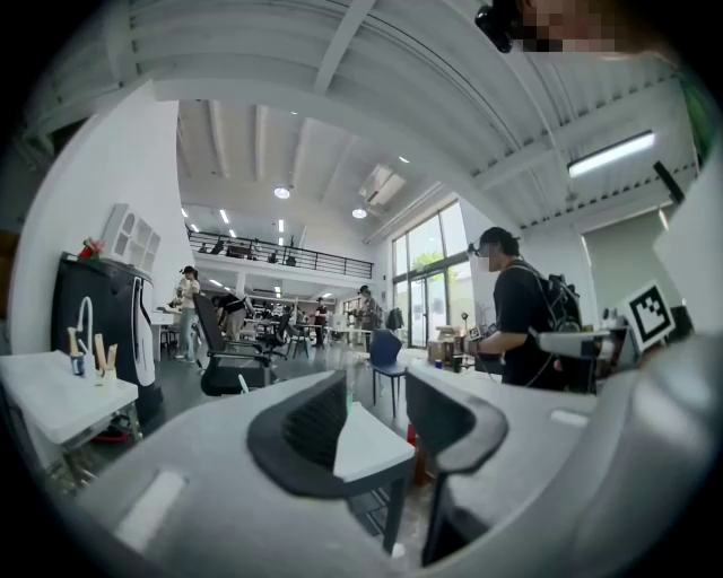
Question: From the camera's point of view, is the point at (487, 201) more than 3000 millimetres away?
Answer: no

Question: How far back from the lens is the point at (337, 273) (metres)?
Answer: 6.233

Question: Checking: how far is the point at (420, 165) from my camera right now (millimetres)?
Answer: 1360

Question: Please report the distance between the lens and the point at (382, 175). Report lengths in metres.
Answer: 4.345

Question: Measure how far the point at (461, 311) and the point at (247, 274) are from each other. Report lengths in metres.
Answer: 6.697

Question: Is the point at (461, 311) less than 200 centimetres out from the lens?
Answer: no

